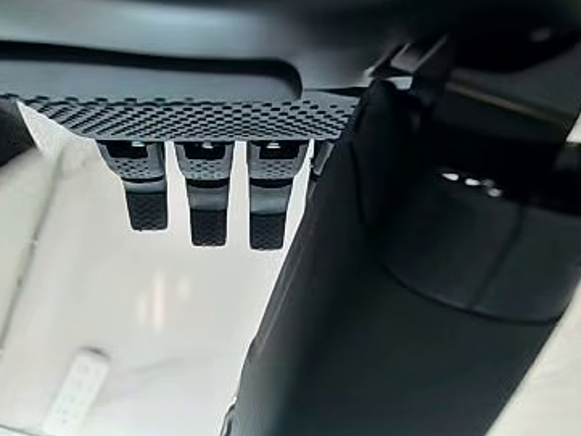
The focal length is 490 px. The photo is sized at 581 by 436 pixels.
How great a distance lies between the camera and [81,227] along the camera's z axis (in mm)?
812

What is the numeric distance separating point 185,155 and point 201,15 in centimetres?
10.0

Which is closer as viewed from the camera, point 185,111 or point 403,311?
point 403,311

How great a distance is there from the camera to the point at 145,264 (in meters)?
0.854

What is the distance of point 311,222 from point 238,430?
0.036 m

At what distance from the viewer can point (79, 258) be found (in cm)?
82.9

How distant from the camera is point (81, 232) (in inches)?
32.12

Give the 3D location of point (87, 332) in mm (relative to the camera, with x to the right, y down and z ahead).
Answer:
(-379, 215, 875)

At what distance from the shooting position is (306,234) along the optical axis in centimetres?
6.6

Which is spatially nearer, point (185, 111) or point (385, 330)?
point (385, 330)

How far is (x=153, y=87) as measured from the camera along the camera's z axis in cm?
6.5

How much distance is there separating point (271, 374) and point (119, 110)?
52 mm

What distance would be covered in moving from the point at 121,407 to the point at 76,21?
1.011m

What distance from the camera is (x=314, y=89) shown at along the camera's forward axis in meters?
0.070

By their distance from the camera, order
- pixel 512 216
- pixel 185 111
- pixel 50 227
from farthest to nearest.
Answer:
pixel 50 227
pixel 185 111
pixel 512 216

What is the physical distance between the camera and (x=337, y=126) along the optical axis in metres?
0.092

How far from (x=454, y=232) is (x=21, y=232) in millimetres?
882

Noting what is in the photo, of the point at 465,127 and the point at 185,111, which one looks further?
the point at 185,111

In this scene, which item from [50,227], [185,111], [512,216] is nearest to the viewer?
[512,216]

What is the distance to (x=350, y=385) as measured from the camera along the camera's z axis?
63 millimetres

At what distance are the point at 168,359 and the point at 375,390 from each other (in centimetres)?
91.7

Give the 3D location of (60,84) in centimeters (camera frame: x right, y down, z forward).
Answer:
(-3.1, -1.8, 6.4)

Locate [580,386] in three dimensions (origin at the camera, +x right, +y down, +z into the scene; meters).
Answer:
(0.541, 0.320, 0.971)
